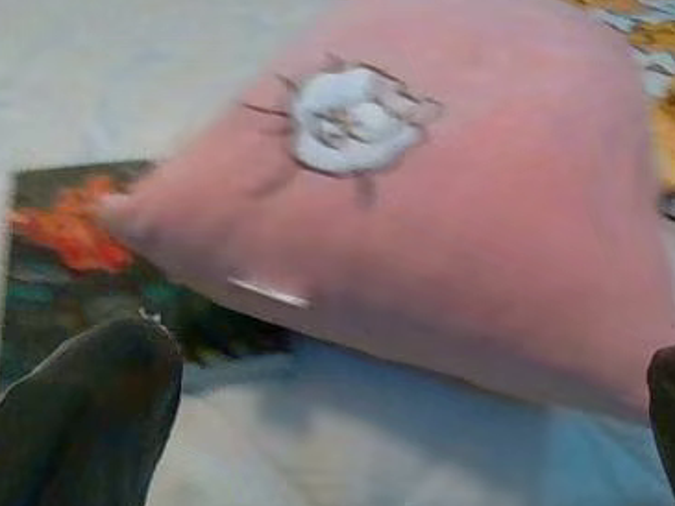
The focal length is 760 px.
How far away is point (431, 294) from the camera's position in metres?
0.313

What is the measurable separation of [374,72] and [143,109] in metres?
0.316

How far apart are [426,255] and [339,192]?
0.158ft

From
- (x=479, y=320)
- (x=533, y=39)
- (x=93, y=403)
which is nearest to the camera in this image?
(x=93, y=403)

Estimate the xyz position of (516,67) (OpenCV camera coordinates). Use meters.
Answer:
(0.093, -0.096, 0.394)

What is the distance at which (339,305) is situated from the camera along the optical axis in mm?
321

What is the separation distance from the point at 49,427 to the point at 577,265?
278 millimetres

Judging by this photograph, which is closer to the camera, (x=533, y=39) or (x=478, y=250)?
(x=478, y=250)

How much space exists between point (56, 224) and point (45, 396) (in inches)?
16.41

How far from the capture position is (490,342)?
1.018 ft

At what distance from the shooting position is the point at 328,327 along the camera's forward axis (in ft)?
1.112

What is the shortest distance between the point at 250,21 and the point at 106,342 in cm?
86.0

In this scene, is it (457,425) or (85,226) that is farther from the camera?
(85,226)

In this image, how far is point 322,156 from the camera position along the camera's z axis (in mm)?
345

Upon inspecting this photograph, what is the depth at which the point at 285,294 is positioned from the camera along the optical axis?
1.064 ft

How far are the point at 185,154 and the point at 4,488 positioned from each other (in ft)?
1.008

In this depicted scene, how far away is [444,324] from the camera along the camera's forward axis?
0.313 metres

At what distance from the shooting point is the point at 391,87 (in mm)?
378

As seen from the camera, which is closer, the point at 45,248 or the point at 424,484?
the point at 424,484

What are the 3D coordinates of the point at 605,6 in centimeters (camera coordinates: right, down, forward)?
(39.0, -35.7, 110.3)

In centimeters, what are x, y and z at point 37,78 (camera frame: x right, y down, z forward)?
(-27.0, -15.7, 69.4)

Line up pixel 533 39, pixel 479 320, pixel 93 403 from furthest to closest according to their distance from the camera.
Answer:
pixel 533 39
pixel 479 320
pixel 93 403

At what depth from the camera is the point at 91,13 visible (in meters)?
0.879
